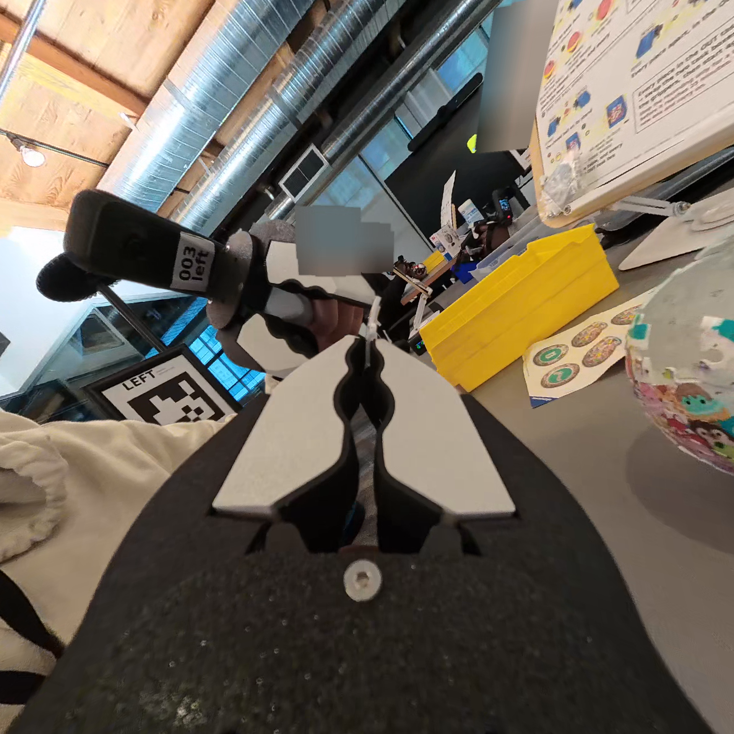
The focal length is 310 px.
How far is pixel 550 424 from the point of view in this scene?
32.5cm

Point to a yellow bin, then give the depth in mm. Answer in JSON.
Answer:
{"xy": [516, 302], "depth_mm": 456}

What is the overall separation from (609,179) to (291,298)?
0.457 m

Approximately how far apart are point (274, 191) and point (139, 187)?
2359 mm

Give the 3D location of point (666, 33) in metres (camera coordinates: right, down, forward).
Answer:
(0.317, -0.353, 0.325)

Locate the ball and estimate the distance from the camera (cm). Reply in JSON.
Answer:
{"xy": [683, 377], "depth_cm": 13.9}

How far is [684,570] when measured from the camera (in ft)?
0.544

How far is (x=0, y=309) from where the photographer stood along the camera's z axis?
8.784 feet

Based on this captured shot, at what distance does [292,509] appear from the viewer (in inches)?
2.50

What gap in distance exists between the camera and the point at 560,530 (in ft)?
0.197

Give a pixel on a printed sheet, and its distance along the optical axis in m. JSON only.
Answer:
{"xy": [576, 357], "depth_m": 0.388}

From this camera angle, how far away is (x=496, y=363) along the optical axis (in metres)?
0.491

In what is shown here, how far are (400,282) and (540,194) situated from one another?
1533mm

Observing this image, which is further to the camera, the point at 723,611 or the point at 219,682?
the point at 723,611

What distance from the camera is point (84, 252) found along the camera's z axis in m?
0.162

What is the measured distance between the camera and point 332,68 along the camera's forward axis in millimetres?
2824

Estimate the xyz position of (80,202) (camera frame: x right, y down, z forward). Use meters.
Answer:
(-0.148, -0.085, 0.159)

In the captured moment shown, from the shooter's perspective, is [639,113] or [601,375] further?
[639,113]

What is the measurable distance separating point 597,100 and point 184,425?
2.350 ft
